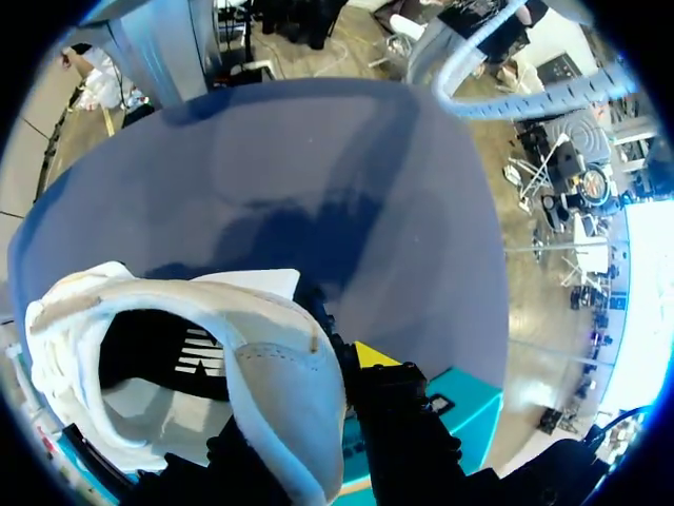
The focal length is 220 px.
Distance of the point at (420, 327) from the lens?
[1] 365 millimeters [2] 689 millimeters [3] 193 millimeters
1

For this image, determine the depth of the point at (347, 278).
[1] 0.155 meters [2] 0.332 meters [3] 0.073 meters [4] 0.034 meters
2

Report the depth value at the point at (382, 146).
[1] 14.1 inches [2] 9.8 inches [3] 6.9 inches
1

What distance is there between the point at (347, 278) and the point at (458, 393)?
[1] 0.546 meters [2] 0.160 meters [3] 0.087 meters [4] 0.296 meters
4

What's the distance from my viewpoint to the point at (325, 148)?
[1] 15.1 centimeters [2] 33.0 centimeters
2

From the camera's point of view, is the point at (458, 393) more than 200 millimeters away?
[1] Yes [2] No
1

